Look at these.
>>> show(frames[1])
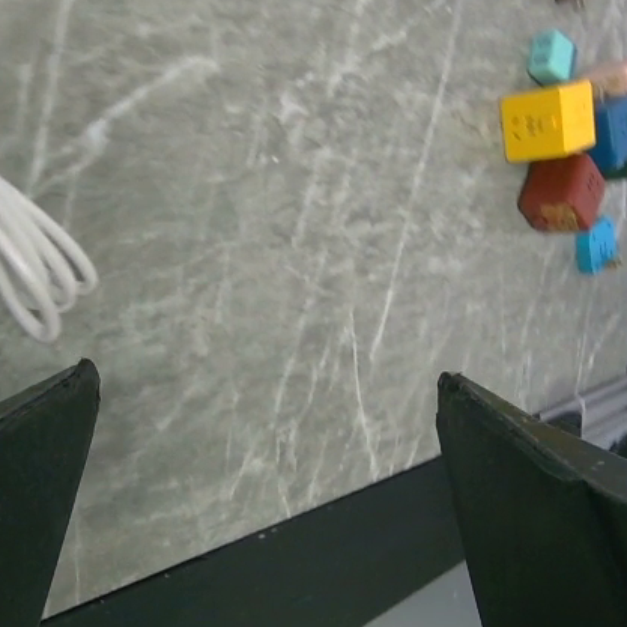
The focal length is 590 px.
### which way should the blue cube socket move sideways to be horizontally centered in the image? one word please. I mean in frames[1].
Left.

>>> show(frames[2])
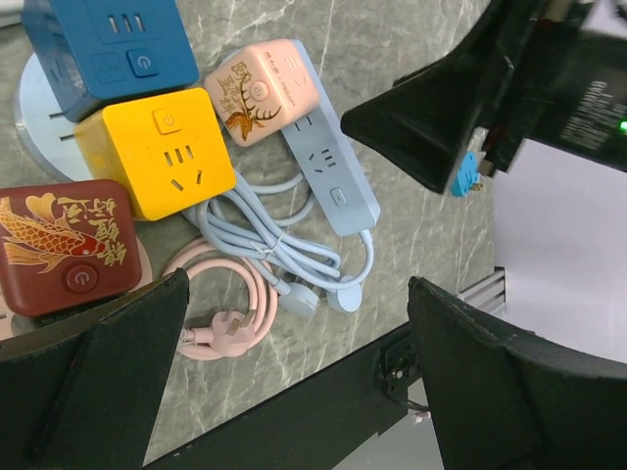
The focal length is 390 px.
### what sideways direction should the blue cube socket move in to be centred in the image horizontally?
Right.

